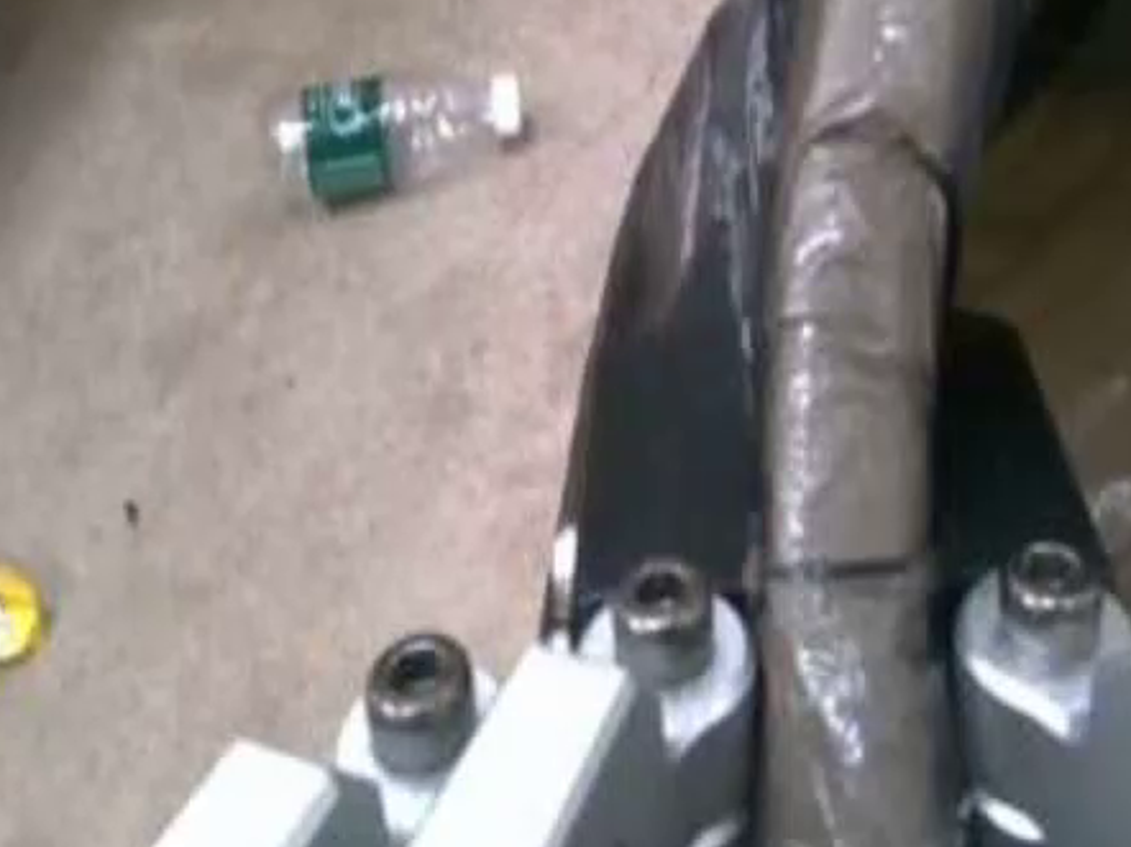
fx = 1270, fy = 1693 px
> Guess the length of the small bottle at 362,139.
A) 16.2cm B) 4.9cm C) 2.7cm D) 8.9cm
A) 16.2cm
